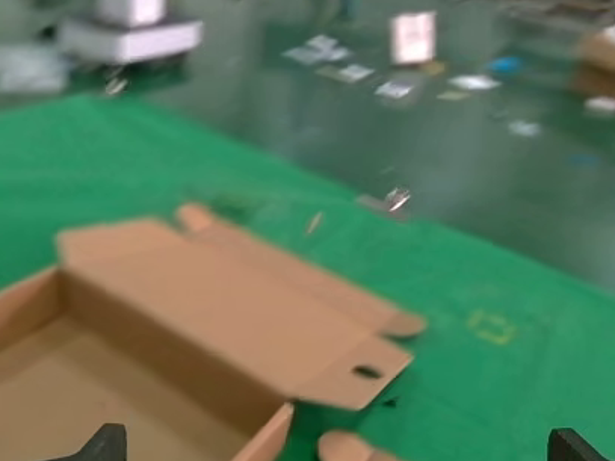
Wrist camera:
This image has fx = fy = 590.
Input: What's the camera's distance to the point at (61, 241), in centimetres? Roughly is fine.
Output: 54 centimetres, roughly.
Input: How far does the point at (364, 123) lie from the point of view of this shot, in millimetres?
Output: It's 3145 millimetres away.
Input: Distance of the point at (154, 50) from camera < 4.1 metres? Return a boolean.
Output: true
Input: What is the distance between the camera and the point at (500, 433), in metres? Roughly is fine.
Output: It's roughly 0.49 metres from the lens.
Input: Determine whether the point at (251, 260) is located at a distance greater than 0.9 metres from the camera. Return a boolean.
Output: false
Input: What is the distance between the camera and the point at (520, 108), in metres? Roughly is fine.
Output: I'd say 3.70 metres.
